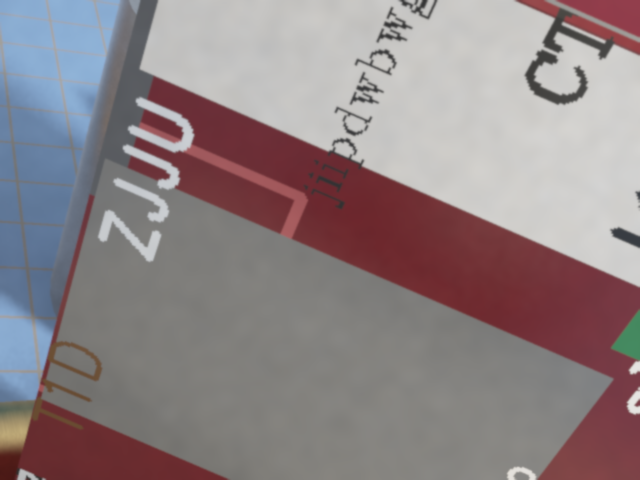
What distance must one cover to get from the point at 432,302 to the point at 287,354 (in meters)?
0.024

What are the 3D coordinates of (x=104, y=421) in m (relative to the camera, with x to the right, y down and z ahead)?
(-0.035, 0.029, 0.174)

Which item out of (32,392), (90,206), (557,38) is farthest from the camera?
(32,392)

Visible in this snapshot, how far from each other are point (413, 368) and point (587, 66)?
0.052 metres

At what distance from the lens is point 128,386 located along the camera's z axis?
6.63 inches

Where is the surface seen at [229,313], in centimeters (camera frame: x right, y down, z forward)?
(-1.3, 1.1, 15.5)

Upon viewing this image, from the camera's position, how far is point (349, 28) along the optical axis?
12.5cm

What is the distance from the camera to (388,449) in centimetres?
16.3

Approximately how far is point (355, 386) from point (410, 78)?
5.1cm

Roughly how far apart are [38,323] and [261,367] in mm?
174

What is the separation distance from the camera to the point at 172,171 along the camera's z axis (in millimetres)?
143

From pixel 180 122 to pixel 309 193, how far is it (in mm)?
19

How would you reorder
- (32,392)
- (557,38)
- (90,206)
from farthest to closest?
(32,392) → (90,206) → (557,38)

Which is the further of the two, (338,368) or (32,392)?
(32,392)

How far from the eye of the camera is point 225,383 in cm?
16.3

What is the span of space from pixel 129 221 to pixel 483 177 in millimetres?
50

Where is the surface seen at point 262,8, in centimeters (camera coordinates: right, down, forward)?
(-0.7, -2.7, 12.6)

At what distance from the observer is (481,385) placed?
0.497 ft

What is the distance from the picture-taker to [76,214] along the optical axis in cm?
30.0

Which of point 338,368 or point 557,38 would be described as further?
point 338,368

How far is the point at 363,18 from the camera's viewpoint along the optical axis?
124 millimetres

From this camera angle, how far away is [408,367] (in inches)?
6.01

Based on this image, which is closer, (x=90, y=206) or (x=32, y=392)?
(x=90, y=206)
